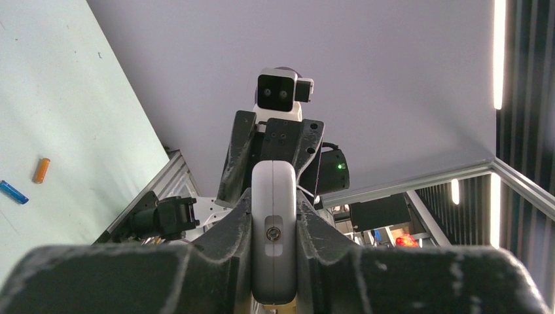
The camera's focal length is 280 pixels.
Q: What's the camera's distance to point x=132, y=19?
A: 73.1 cm
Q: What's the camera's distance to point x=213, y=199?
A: 60.6 cm
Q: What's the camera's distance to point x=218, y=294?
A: 5.4 cm
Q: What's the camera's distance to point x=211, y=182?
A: 93.8 cm
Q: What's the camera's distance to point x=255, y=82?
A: 78.5 cm
